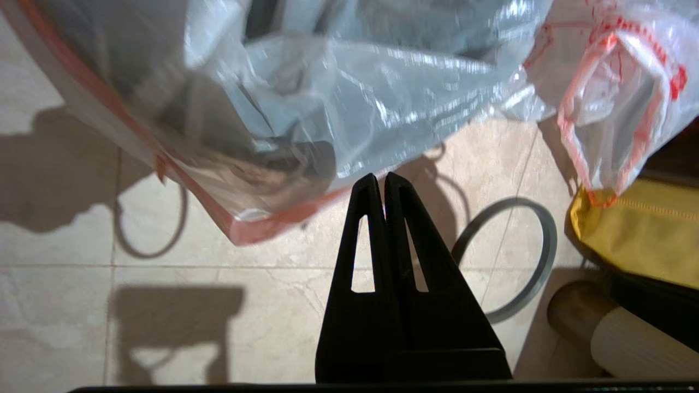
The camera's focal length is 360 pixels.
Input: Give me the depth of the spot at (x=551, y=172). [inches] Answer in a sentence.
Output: I'd say 26.0 in.
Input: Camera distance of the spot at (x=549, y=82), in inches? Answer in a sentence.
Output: The spot at (x=549, y=82) sits about 19.2 in away.
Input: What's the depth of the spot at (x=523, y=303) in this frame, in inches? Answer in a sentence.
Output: It's 29.0 in away.
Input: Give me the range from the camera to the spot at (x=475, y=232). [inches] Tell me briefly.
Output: Looks like 24.8 in.
